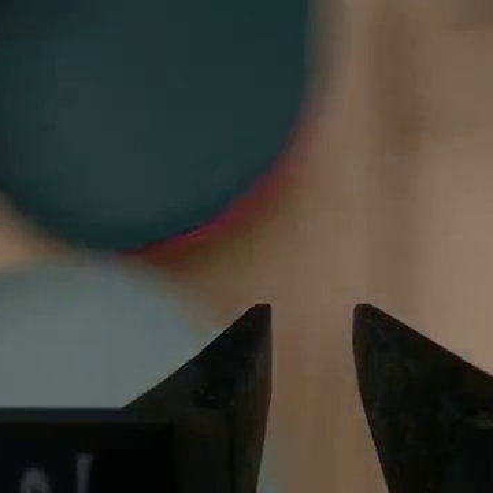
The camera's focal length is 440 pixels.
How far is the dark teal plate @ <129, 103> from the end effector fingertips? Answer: 17.1 centimetres.
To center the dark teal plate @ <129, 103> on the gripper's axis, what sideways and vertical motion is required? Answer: Left by 8.7 centimetres, then up by 4.9 centimetres.
